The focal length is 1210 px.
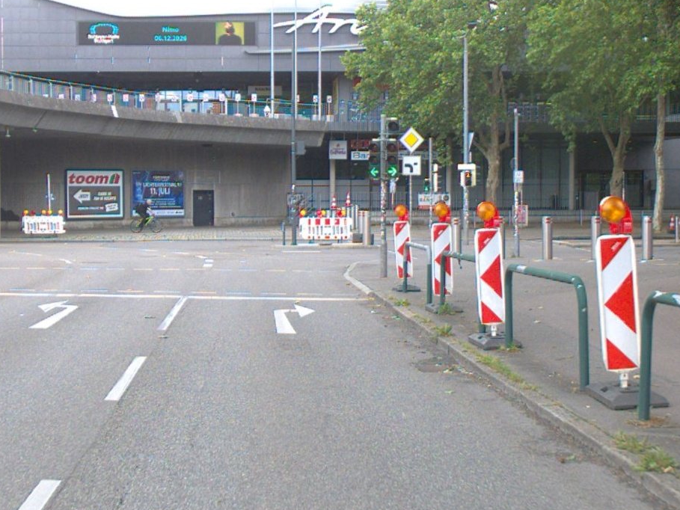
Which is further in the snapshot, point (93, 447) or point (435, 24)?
point (435, 24)

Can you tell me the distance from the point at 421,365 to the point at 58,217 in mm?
48922

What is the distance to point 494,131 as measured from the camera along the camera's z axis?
68613 mm

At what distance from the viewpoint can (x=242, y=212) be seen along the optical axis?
75.6 m

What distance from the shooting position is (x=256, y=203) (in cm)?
7635

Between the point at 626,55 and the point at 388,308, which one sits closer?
the point at 388,308

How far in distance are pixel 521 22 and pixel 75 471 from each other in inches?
2259

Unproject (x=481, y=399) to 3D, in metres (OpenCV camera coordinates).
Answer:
(1.21, 1.18, 10.43)

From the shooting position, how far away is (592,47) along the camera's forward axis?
5869cm

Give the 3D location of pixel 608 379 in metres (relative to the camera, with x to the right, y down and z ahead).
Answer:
(2.18, 0.96, 9.98)

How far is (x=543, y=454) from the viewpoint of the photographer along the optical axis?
801 centimetres

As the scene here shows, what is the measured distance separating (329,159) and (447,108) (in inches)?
321

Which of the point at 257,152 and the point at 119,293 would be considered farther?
the point at 257,152

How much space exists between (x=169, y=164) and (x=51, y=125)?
12898mm

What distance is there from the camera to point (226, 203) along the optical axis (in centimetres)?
7483

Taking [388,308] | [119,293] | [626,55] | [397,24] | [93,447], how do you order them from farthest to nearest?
[397,24], [626,55], [119,293], [388,308], [93,447]

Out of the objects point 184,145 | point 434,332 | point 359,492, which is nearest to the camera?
point 359,492

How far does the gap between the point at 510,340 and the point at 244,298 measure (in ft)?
30.5

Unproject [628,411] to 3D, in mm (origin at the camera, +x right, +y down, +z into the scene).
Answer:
(2130, 1103, 9108)

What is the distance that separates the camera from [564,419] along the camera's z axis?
925cm

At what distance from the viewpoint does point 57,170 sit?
67.4m

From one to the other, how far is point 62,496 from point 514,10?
58.4 meters

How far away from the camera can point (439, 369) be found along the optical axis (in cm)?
1272
